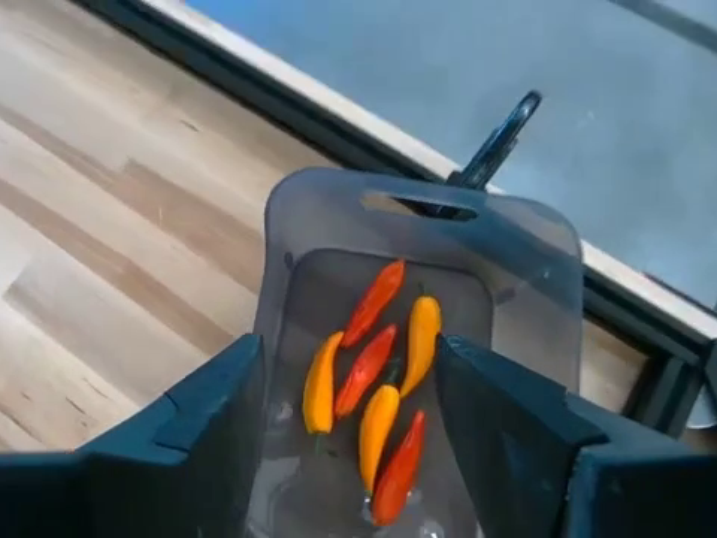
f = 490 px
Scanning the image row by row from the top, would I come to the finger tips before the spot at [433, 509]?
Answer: Yes
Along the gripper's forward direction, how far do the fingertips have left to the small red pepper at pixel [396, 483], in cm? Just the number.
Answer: 9.4
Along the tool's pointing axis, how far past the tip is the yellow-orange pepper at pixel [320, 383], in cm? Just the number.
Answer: 12.3
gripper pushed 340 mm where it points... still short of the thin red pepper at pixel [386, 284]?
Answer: No
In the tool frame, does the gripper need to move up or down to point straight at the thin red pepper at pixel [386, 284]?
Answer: down
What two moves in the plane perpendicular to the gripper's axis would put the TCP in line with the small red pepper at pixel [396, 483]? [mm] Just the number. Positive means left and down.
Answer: -30, 131
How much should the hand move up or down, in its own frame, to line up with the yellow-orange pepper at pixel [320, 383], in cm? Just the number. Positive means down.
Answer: 9.1
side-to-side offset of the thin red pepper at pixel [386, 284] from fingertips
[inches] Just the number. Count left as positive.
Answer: -1.2
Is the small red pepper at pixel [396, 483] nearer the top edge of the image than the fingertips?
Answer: No
